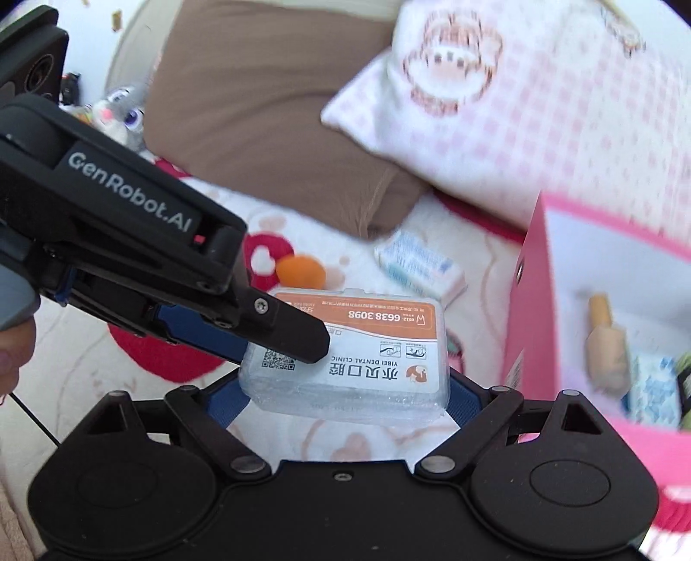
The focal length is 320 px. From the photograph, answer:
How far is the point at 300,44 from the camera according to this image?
358mm

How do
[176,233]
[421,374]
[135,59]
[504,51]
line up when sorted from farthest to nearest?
[135,59], [504,51], [421,374], [176,233]

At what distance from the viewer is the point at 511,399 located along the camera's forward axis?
8.1cm

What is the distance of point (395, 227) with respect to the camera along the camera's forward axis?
37.1 centimetres

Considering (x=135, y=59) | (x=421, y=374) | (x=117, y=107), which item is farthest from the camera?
(x=135, y=59)

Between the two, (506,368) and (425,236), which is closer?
(506,368)

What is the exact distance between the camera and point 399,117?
0.968 feet

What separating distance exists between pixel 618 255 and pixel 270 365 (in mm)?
322

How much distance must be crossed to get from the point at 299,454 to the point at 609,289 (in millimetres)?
341

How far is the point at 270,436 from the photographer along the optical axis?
21.7 centimetres

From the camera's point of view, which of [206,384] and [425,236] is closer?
[206,384]

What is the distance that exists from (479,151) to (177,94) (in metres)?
0.526

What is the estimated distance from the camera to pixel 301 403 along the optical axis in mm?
117

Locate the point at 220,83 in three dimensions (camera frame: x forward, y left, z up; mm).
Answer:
(406, 198, 347)

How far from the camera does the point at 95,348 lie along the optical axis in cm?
26.6

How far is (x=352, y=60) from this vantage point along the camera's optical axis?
33.8 centimetres

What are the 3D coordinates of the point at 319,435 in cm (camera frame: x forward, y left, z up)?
(21.8, 1.7, -9.9)

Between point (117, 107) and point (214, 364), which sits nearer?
point (214, 364)

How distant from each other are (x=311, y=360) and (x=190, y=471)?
6.5 centimetres

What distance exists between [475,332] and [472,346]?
16 mm

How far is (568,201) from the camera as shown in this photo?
0.221 meters

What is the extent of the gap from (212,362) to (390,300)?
19.4 centimetres

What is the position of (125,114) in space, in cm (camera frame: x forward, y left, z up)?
(51.9, 49.8, 42.0)
